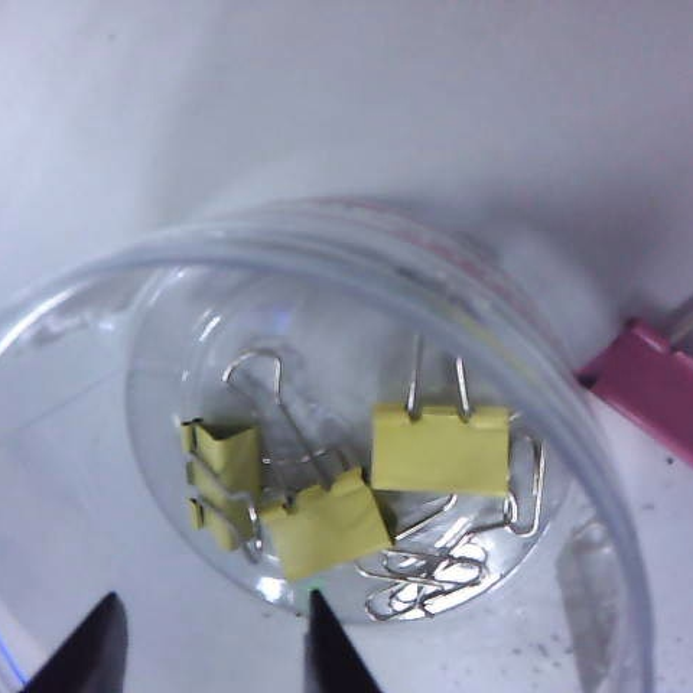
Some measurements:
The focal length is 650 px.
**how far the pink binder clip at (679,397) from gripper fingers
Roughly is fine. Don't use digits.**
Nine centimetres

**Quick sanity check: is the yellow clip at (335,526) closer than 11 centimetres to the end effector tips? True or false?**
True

